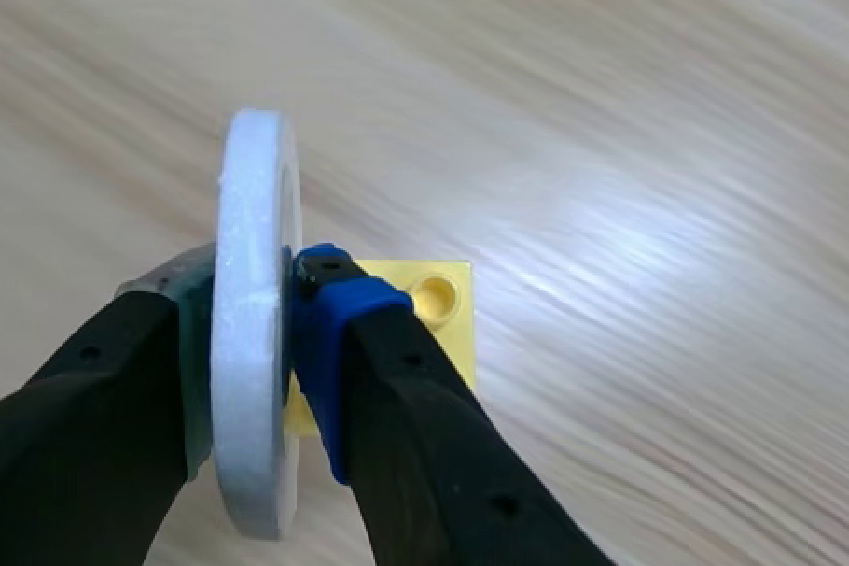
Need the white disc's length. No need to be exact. ~64 millimeters
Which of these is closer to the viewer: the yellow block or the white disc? the white disc
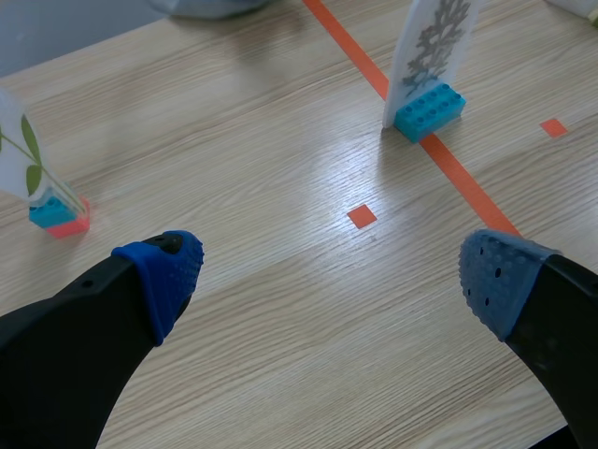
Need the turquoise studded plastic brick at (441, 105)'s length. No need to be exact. ~66 millimeters
